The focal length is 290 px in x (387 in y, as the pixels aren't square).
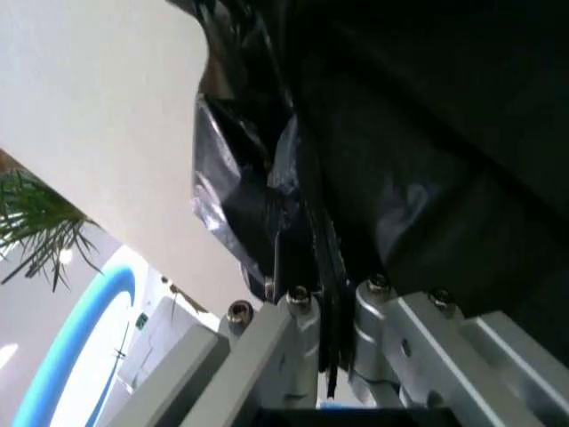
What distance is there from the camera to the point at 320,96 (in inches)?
6.53

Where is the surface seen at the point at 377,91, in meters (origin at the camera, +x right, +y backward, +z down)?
(0.053, -0.161, -0.052)

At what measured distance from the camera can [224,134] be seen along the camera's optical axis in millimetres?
165

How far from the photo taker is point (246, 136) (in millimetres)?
167

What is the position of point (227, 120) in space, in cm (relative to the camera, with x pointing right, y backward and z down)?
(-3.1, -16.7, -4.1)

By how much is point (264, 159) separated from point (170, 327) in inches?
45.10

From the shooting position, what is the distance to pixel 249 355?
0.070 m

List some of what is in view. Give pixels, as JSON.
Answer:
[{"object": "garbage bag", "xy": [267, 191]}]

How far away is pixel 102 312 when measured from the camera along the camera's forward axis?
3.545 m

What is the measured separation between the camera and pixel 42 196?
1.230 metres

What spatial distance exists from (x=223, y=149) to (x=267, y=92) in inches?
1.36

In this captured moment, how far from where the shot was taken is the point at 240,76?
0.169 m

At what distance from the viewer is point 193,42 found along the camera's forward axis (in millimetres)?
277
